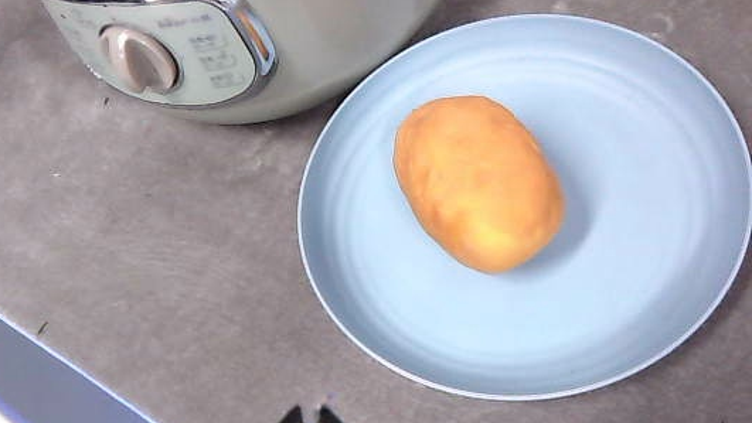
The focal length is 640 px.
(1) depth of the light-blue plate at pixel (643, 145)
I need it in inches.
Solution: 12.0
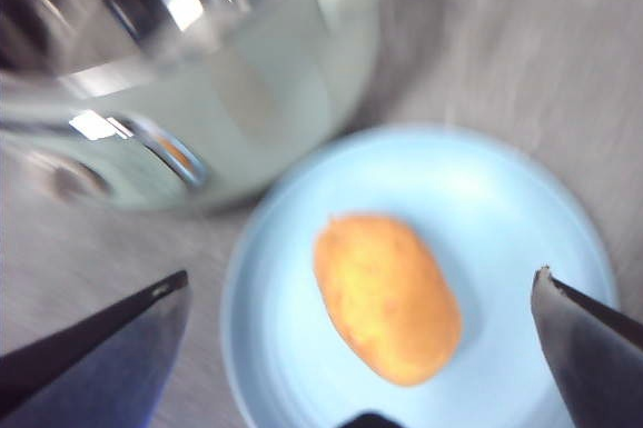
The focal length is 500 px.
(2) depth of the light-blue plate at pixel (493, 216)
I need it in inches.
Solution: 11.6
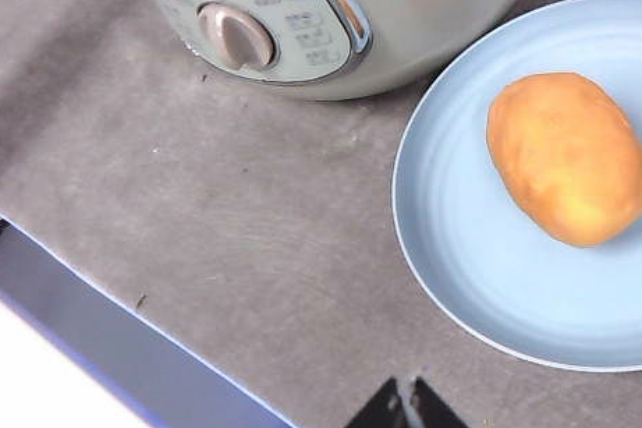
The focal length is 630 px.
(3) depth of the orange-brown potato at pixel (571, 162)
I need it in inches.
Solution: 10.4
